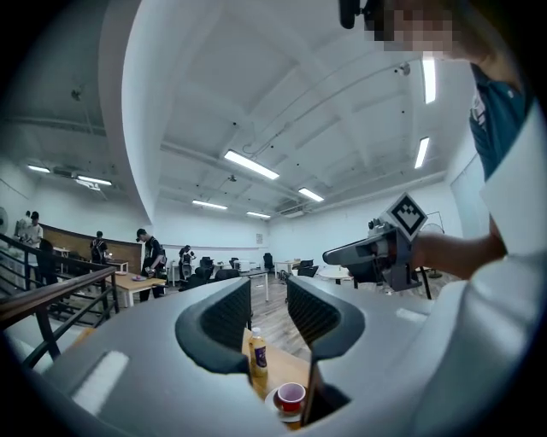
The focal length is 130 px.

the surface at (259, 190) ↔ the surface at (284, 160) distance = 1.75 m
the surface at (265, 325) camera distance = 1.85 m
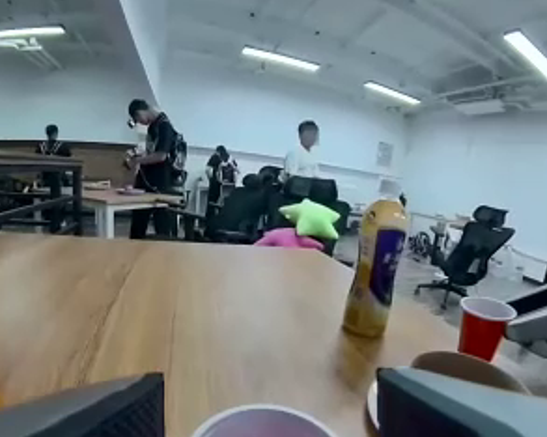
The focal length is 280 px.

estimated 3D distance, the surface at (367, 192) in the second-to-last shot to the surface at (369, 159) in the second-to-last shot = 1.18 m
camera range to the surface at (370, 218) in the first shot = 4.04 m
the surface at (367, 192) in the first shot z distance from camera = 3.93 m
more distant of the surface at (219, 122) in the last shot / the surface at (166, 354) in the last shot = The surface at (219, 122) in the last shot
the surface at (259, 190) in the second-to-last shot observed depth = 4.90 m
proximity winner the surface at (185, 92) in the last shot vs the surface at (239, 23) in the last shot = The surface at (239, 23) in the last shot
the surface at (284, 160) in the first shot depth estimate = 3.49 m
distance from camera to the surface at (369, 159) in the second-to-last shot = 3.38 m
